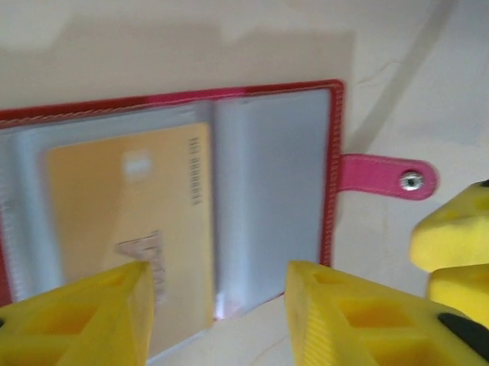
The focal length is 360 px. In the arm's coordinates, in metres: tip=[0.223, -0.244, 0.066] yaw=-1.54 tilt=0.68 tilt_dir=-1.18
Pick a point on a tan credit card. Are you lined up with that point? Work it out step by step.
Tan credit card: at (130, 195)
Where the gripper would land if lowered straight down: (150, 227)
Error right in the image ≈ -0.007 m
Error up in the image ≈ 0.013 m
Image right, in the arm's axes = (cos(yaw), sin(yaw)) = (cos(-1.54), sin(-1.54)) = (0.031, -1.000)
Image up, in the arm's axes = (-sin(yaw), cos(yaw)) = (1.000, 0.031)
Move = error right × image right + error up × image up = -0.007 × (0.031, -1.000) + 0.013 × (1.000, 0.031) = (0.013, 0.007) m
New position = tip + move = (0.223, -0.244) + (0.013, 0.007) = (0.236, -0.237) m
Distance to move = √(0.013² + 0.007²) = 0.015 m
Lined up (within 0.02 m)? 0.015 < 0.02, so yes
